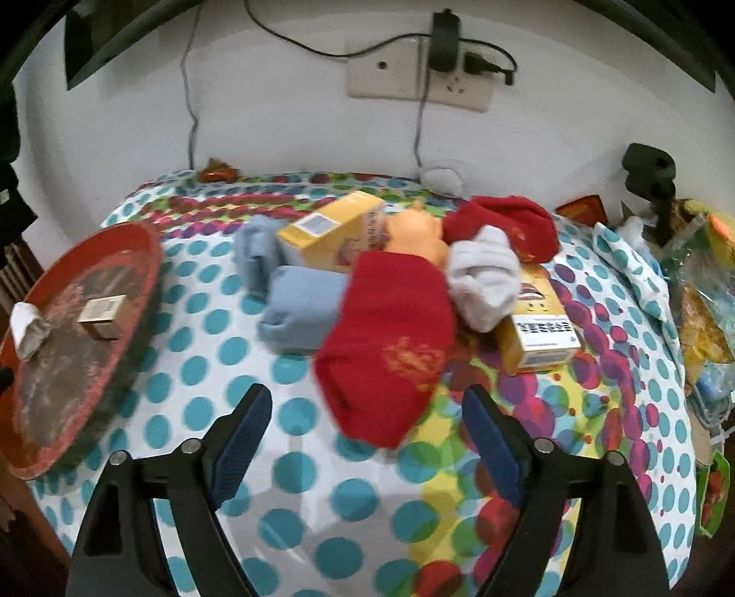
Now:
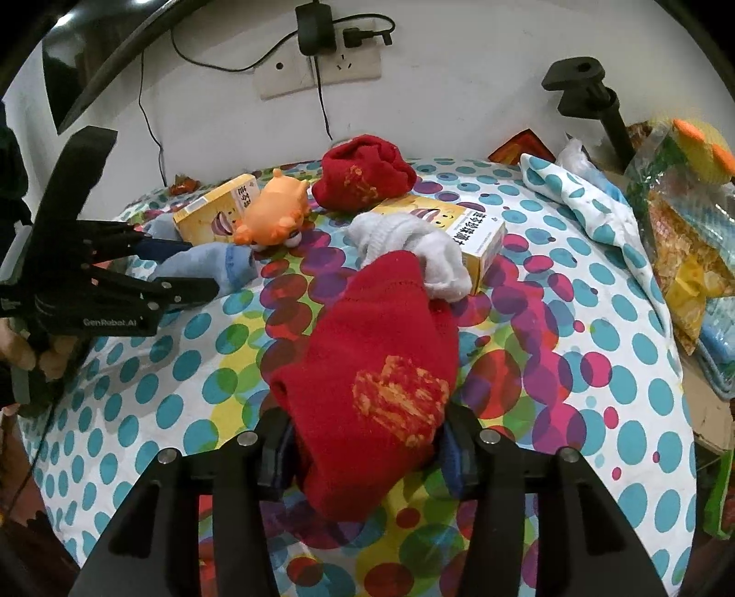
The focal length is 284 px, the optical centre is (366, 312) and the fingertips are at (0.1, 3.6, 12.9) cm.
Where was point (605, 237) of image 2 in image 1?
[653, 311]
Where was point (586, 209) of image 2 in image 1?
[643, 286]
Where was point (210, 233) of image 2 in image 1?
[331, 262]
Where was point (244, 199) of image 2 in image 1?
[369, 226]
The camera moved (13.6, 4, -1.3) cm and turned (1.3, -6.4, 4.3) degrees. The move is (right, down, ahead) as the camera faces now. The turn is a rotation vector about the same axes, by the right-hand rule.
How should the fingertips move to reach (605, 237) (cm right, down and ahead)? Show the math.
Same point in image 1: (653, 311)
Lens distortion: too large to triangulate
Depth ≈ 16.5 cm
Right of the camera ≈ 19.6 cm
Down from the camera ≈ -6.1 cm
Offset = (right, down, depth) − fingertips = (19.6, -6.1, 16.5) − (0.1, 3.6, 12.9) = (19.5, -9.7, 3.6) cm
Between the fingers? no
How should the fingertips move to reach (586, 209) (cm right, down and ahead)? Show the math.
Same point in image 1: (643, 286)
Lens distortion: too large to triangulate
Depth ≈ 17.7 cm
Right of the camera ≈ 19.0 cm
Down from the camera ≈ -8.8 cm
Offset = (right, down, depth) − fingertips = (19.0, -8.8, 17.7) − (0.1, 3.6, 12.9) = (18.9, -12.4, 4.8) cm
Between the fingers? no
